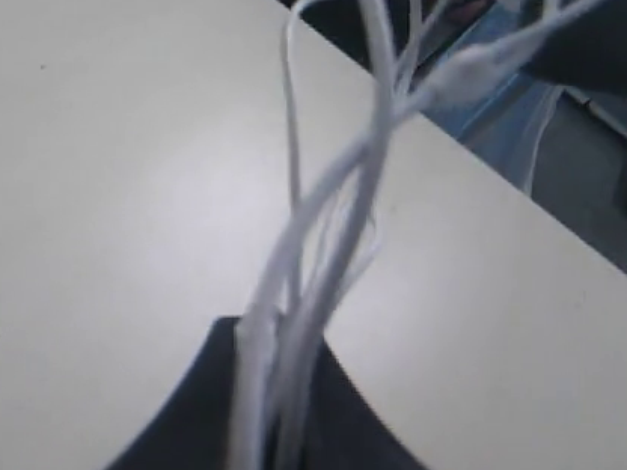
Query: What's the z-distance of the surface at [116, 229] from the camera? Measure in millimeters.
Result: approx. 445 mm
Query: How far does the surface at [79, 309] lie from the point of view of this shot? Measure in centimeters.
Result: approx. 39.4 cm
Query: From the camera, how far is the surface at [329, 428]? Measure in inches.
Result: approx. 3.3 in
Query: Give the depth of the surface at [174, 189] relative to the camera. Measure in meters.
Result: approx. 0.498 m
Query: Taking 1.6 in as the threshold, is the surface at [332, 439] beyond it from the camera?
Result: yes
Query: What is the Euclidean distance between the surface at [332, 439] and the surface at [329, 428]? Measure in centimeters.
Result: approx. 0.2 cm
